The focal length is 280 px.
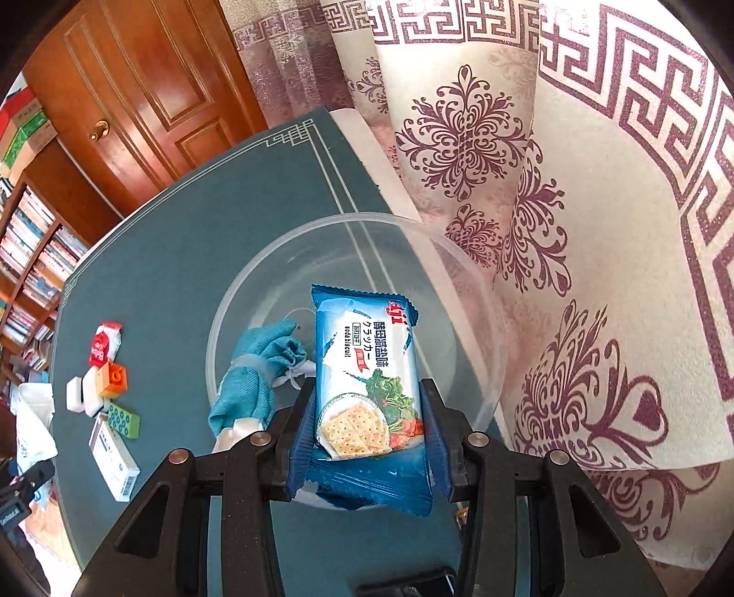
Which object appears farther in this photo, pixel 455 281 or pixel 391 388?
pixel 455 281

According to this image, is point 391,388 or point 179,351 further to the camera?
point 179,351

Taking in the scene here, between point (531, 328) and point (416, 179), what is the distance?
6.57 inches

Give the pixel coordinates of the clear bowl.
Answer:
[468,368]

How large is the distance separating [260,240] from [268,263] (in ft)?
0.23

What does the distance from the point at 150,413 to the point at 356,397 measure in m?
0.28

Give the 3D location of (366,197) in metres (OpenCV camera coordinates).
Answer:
(-0.002, -0.120, 0.282)

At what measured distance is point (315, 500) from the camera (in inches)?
5.76

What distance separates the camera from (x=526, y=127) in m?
0.17

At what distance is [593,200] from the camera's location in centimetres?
8.6

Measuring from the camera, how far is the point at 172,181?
784 millimetres

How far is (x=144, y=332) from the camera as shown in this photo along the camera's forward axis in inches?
10.62

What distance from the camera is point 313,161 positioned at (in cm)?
32.8

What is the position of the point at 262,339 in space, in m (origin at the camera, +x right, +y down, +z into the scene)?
(-0.075, 0.020, 0.188)

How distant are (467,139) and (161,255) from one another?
1.341ft

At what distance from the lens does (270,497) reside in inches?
2.43

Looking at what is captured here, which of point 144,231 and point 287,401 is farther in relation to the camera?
point 144,231

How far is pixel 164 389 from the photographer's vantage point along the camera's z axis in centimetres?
23.3
